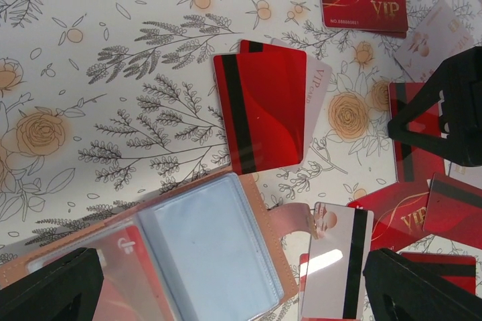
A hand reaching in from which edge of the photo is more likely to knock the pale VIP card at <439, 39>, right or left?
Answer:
right
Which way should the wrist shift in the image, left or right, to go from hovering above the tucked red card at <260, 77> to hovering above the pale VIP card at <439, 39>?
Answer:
right
